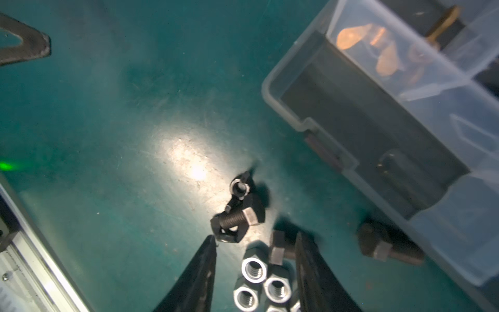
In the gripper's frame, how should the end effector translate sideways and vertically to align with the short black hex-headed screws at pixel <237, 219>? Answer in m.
0.015 meters left, 0.031 meters down
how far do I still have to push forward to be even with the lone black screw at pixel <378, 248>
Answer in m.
approx. 0.024 meters
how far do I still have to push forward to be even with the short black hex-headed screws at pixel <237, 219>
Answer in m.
approx. 0.052 meters
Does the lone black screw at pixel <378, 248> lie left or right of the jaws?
right
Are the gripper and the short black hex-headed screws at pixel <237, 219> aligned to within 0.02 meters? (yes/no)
no
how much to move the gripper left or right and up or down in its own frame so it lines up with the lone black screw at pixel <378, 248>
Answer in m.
0.091 meters right, 0.029 meters down
